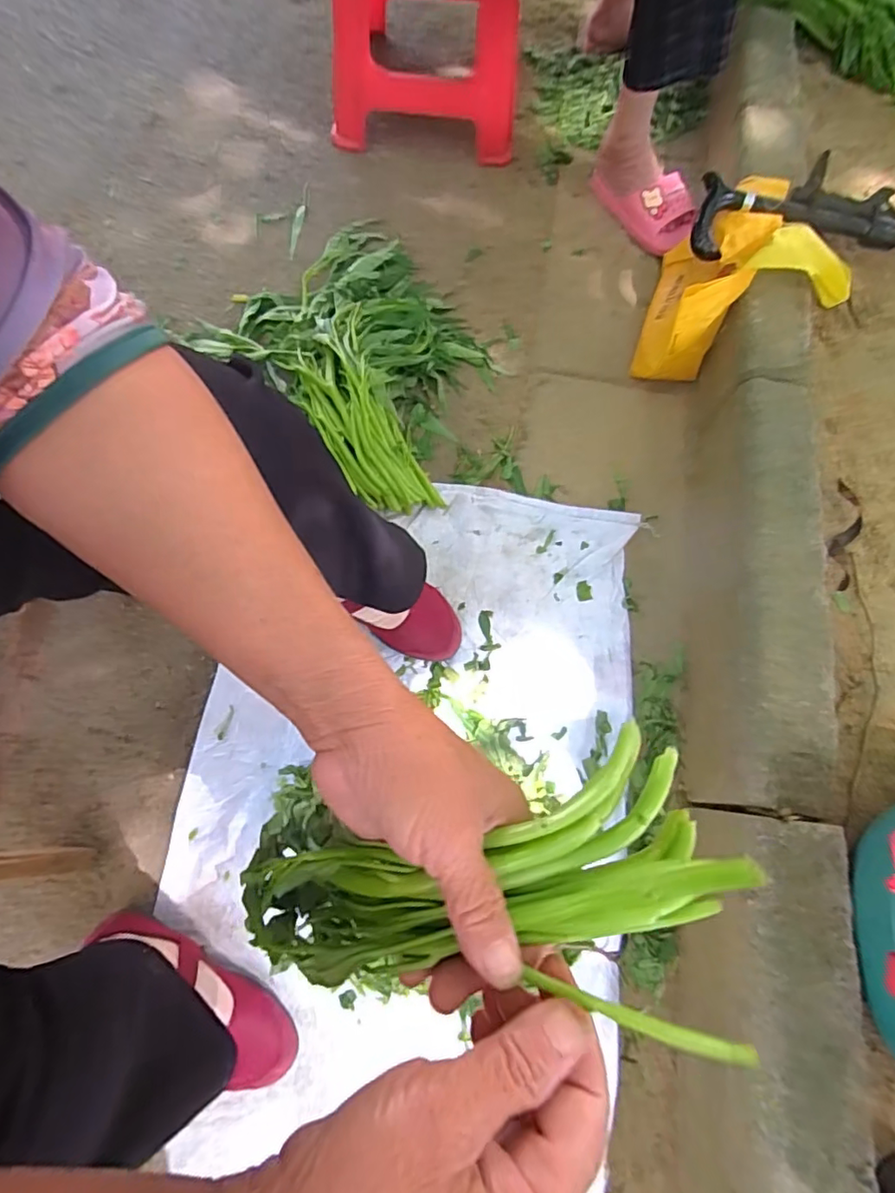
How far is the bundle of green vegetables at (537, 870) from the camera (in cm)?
25.4
